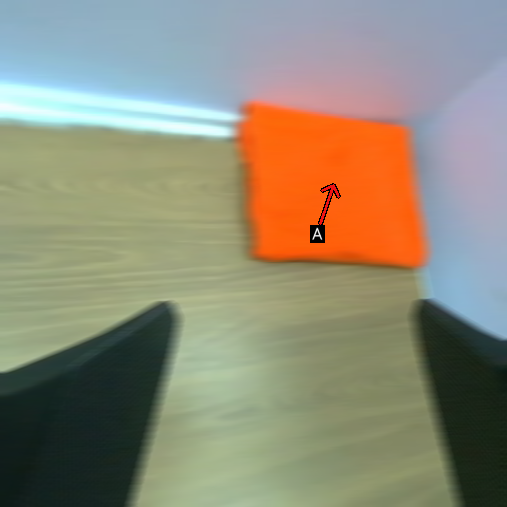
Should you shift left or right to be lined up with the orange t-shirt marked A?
Right.
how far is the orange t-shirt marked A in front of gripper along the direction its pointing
Approx. 12.3 inches.
